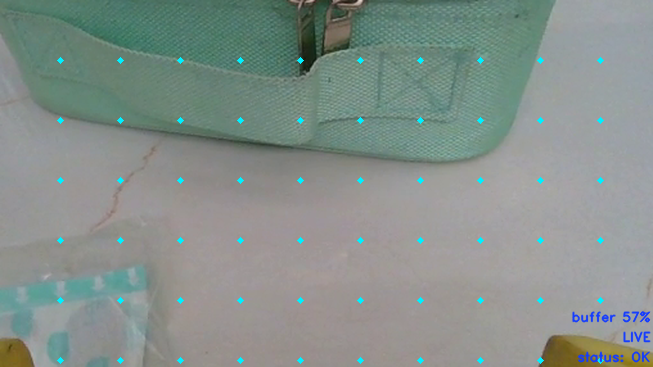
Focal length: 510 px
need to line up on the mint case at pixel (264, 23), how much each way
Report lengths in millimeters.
left 6, up 44

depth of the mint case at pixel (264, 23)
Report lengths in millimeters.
177

